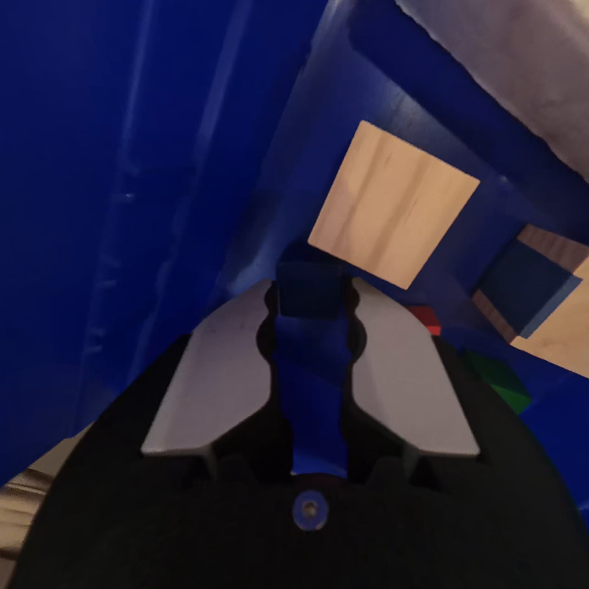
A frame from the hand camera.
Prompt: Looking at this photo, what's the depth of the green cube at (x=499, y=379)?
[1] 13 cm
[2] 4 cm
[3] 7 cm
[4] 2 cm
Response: 1

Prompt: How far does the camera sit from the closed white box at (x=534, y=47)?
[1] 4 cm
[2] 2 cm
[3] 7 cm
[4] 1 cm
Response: 3

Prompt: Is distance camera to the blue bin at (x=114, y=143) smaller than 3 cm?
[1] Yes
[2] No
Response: 2

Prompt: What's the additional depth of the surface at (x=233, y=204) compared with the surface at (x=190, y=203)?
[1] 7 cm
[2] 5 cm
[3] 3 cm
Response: 3

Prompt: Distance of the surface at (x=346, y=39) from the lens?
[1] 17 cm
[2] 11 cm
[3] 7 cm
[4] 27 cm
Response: 2

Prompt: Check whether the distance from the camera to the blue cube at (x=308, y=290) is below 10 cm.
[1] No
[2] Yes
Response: 1

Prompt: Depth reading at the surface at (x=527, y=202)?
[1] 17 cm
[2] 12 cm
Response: 2

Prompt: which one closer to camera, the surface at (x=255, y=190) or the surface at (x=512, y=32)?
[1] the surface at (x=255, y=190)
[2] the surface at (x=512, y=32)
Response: 2

